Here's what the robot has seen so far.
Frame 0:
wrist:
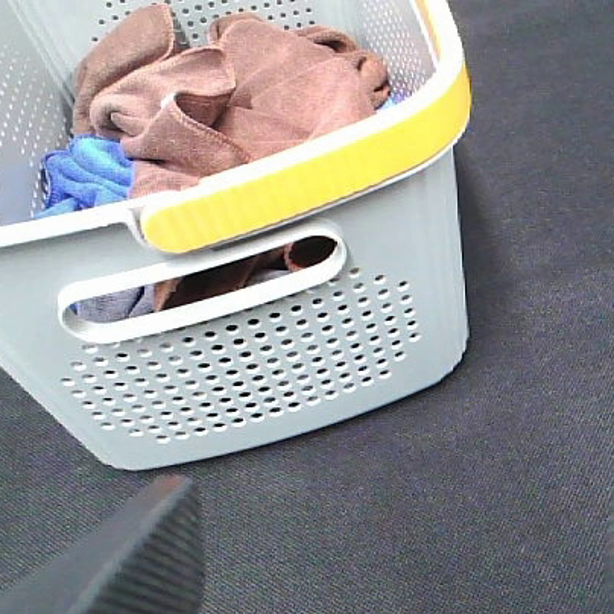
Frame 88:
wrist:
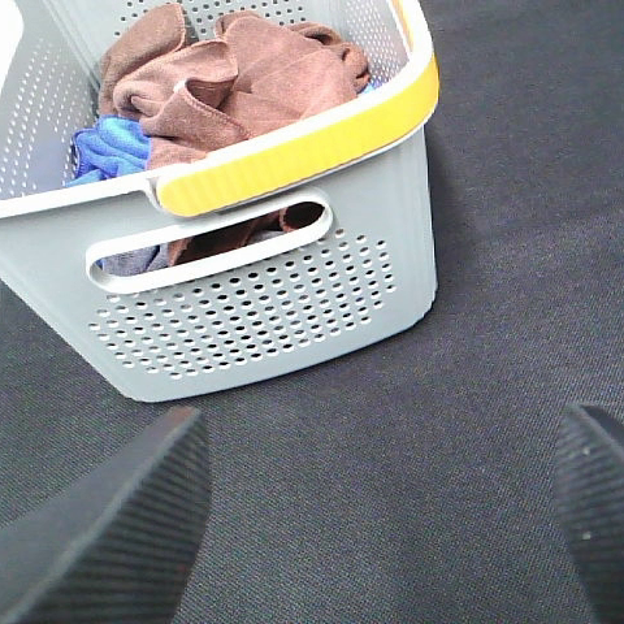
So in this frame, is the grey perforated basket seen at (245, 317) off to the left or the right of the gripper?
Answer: left
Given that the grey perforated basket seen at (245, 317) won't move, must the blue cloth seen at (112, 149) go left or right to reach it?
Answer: right
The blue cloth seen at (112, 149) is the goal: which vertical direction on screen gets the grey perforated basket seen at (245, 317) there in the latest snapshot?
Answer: up
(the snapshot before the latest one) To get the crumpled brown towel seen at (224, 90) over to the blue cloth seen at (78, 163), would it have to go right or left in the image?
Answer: left
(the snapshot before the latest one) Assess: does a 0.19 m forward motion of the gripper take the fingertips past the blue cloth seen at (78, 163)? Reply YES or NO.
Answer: NO
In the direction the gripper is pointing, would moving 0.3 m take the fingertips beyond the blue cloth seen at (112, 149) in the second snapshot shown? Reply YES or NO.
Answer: NO
